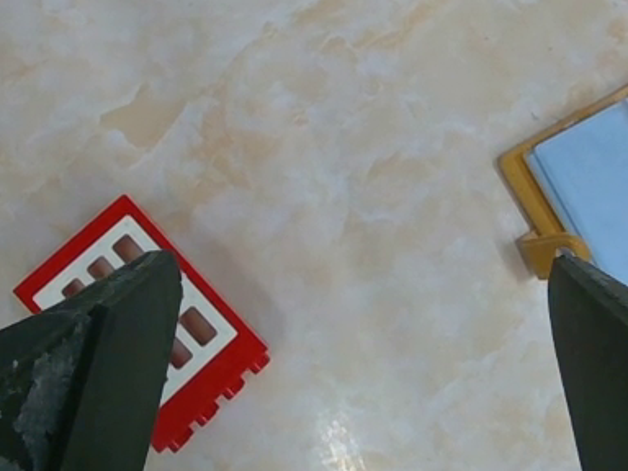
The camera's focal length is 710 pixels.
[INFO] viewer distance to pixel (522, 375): 0.353 meters
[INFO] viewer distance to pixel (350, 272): 0.355 meters
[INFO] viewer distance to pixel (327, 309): 0.353 meters
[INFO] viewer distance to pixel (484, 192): 0.362 meters
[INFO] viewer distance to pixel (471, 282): 0.357 meters
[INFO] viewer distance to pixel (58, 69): 0.360 meters
